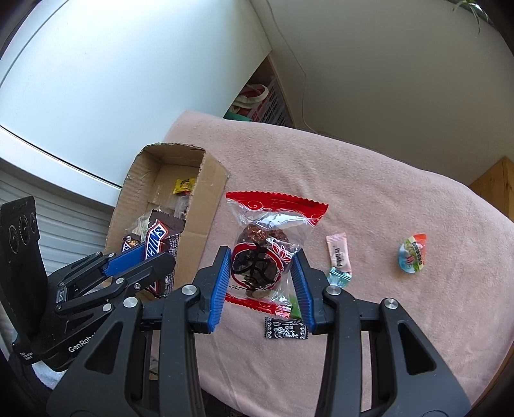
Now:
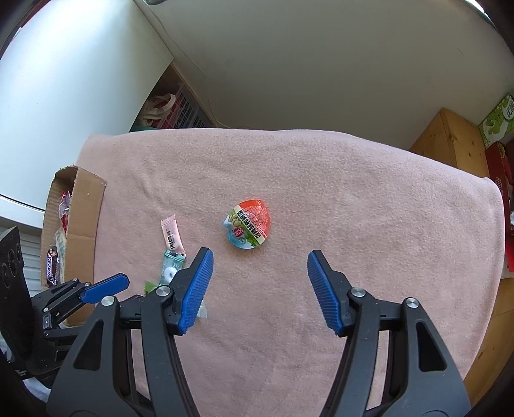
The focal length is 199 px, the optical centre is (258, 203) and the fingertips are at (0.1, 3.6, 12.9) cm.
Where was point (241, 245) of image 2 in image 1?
[407, 269]
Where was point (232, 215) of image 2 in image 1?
[407, 244]
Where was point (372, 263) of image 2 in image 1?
[470, 290]
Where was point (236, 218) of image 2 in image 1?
[411, 247]
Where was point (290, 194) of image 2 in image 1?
[439, 232]
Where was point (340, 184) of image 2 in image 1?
[466, 230]
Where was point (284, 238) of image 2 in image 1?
[430, 266]
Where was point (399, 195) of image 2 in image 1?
[491, 244]
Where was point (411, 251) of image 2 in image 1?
[488, 284]
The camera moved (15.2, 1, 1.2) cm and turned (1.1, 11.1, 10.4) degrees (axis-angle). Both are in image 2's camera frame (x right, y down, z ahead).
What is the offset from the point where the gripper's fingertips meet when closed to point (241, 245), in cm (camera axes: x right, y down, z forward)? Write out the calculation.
In image 1: (407, 269)
Lens distortion: too large to triangulate
Estimated depth ≈ 17.4 cm
Right of the camera = (x - centre x) * depth / focal length = (241 - 258) * 17.4 / 199 = -1.5 cm
Down from the camera = (y - centre y) * depth / focal length = (245 - 203) * 17.4 / 199 = 3.7 cm
Offset = (right, down, depth) - fingertips = (-1.5, 3.7, 17.4) - (0.1, 3.6, 12.9) = (-1.6, 0.1, 4.5) cm
Between the fingers? no
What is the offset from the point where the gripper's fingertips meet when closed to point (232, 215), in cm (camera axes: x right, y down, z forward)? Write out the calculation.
In image 1: (407, 244)
Lens distortion: too large to triangulate
Estimated depth ≈ 17.4 cm
Right of the camera = (x - centre x) * depth / focal length = (232 - 258) * 17.4 / 199 = -2.3 cm
Down from the camera = (y - centre y) * depth / focal length = (215 - 203) * 17.4 / 199 = 1.0 cm
Offset = (right, down, depth) - fingertips = (-2.3, 1.0, 17.4) - (0.1, 3.6, 12.9) = (-2.4, -2.6, 4.5) cm
Between the fingers? no
